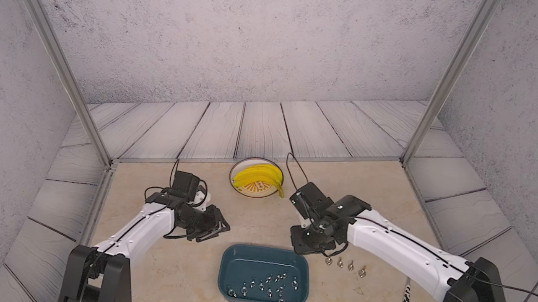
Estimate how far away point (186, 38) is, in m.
0.925
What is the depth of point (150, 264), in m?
0.967
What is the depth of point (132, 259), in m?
0.520
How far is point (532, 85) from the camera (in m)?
0.732
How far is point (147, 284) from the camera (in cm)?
91.9
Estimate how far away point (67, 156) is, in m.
1.010
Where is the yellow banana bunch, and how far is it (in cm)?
(269, 174), 111.8 cm
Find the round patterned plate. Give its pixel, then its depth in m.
(253, 189), 1.134 m
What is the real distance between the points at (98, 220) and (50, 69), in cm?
49.1
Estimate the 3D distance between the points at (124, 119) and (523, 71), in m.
1.152
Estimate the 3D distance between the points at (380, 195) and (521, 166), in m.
0.414
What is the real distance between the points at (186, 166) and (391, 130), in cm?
78.2
